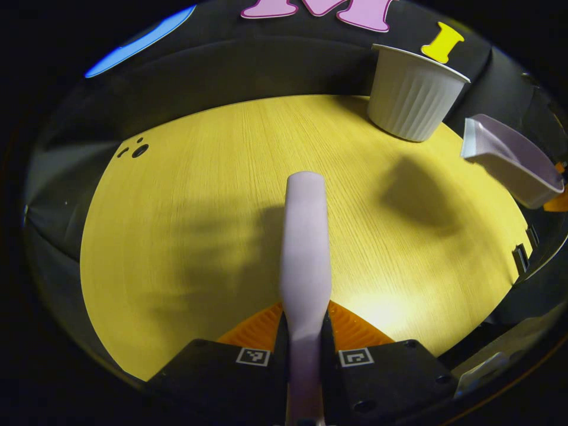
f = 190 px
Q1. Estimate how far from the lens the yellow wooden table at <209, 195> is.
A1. Looks like 28.0 cm.

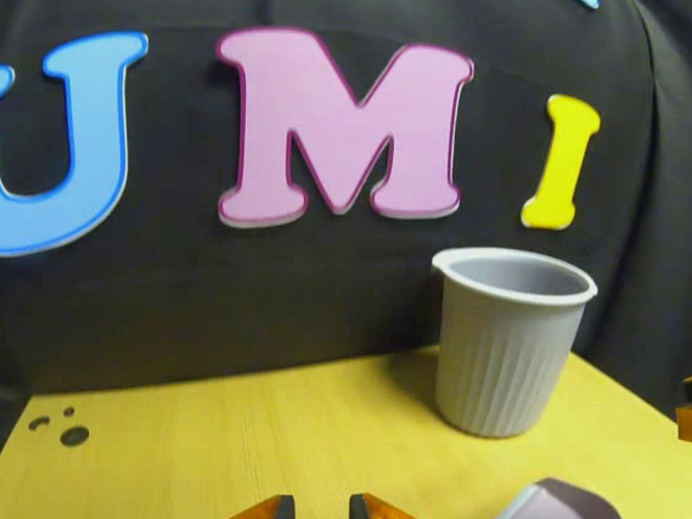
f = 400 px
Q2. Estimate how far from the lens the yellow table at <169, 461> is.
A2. Looks like 44.1 cm.

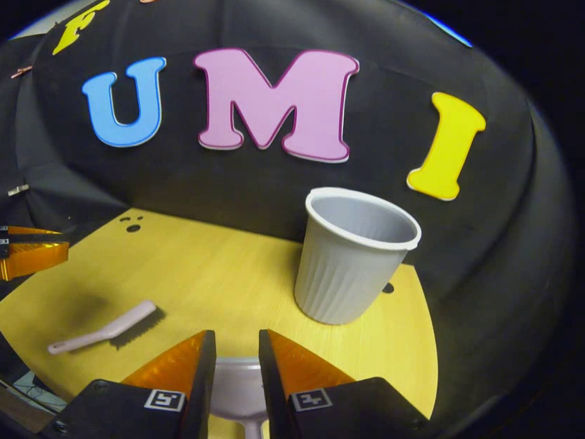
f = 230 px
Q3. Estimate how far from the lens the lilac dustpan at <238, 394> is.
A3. Looks like 26.0 cm.

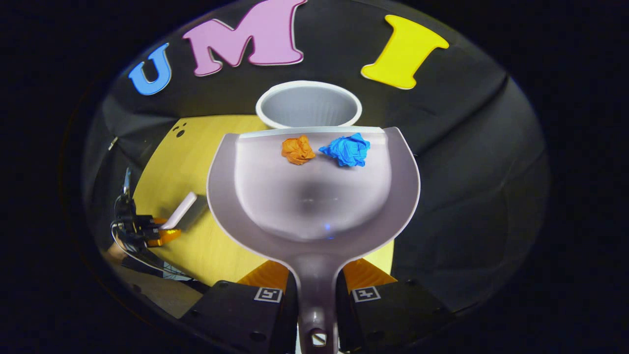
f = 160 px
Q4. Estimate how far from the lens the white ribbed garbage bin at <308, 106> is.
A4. Looks like 41.9 cm.

